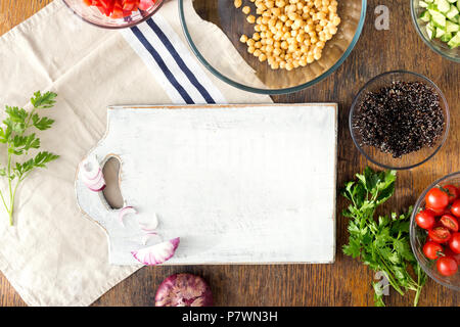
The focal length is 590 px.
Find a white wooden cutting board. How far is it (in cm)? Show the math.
Position in the image: (223, 181)
Edges: (76, 179), (333, 185)
Size in the image = √((333 - 76)² + (185 - 179)²) = 257 px
True size ≈ 34.8 cm
Depth = focal length × true size / size in the image = 590 × 34.8 / 257 = 79.9 cm
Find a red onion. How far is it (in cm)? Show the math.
Position in the image: (184, 291)
Edges: (156, 291), (211, 292)
Size in the image = √((211 - 156)² + (292 - 291)²) = 55 px
True size ≈ 7.3 cm
Depth = focal length × true size / size in the image = 590 × 7.3 / 55 = 78.3 cm
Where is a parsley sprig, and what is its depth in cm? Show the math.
Position in the image: (380, 234)
Edges: (359, 174), (414, 306)
Size in the image = √((414 - 359)² + (306 - 174)²) = 143 px
True size ≈ 19.0 cm
Depth = focal length × true size / size in the image = 590 × 19.0 / 143 = 78.4 cm
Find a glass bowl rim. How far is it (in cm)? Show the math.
Position in the image: (365, 88)
Edges: (349, 120), (450, 119)
Size in the image = √((450 - 349)² + (120 - 119)²) = 101 px
True size ≈ 13.5 cm
Depth = focal length × true size / size in the image = 590 × 13.5 / 101 = 78.9 cm
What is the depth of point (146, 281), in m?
0.823
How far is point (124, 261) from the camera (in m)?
0.807
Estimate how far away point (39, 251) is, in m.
0.819
